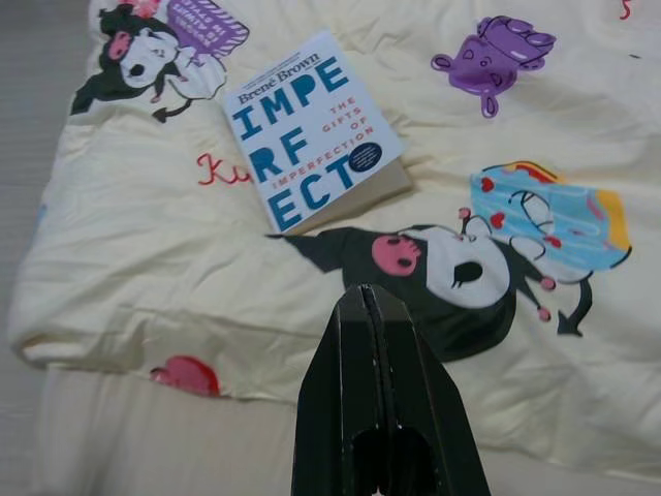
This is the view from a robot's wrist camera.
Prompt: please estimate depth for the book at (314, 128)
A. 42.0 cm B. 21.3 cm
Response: A

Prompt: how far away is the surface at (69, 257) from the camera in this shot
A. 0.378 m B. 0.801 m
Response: A

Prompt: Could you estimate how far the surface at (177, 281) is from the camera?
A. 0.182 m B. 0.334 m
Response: B

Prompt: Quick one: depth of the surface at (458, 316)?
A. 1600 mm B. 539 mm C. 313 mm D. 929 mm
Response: C

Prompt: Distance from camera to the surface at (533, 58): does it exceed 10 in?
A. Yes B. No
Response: A

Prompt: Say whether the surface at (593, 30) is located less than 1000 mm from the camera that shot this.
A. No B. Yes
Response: B

